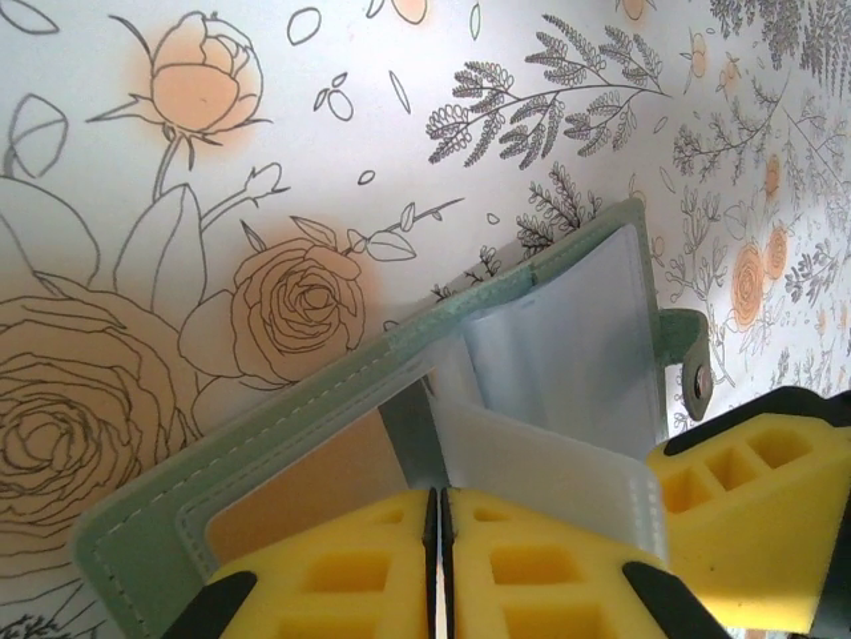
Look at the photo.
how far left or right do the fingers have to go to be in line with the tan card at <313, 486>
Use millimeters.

22 to the left

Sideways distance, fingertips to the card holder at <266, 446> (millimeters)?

29 to the left

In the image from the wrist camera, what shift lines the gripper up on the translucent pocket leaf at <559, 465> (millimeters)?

20 to the right, 11 up

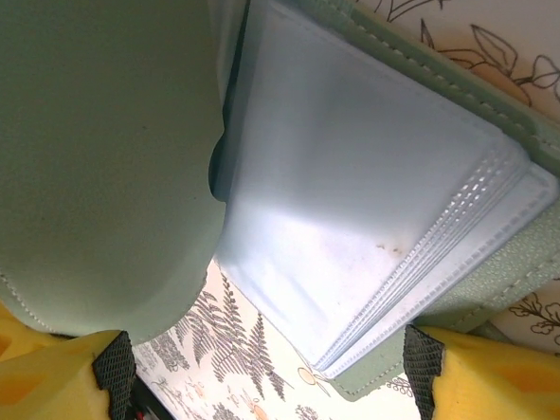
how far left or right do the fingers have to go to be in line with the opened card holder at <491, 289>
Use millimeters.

46 to the right

